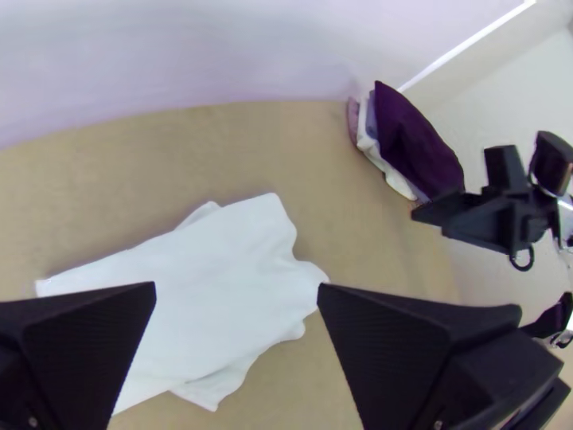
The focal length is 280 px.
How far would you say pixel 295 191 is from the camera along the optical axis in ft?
1.453

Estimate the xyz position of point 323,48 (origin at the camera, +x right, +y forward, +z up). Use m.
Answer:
(0.096, 0.516, 0.359)

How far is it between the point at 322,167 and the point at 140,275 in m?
0.358

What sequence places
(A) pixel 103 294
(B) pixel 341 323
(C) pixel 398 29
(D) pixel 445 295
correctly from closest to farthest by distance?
(A) pixel 103 294
(B) pixel 341 323
(C) pixel 398 29
(D) pixel 445 295

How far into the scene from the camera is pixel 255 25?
37.4 centimetres

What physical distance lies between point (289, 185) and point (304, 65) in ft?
1.029

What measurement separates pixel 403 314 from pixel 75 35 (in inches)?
15.92

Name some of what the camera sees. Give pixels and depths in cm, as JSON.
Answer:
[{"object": "t-shirt", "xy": [215, 278], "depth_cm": 31.6}]

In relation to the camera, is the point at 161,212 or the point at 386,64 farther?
the point at 386,64

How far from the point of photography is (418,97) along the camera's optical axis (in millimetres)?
925

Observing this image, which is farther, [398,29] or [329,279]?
[398,29]

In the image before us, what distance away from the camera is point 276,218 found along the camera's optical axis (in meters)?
0.348

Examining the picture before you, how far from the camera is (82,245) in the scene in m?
0.244

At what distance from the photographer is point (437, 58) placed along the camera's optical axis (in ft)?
2.553

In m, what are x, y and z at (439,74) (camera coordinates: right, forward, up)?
(0.603, 0.820, 0.516)

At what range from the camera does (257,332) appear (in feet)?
1.083

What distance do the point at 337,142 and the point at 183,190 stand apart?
13.52 inches

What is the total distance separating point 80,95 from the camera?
30.5cm
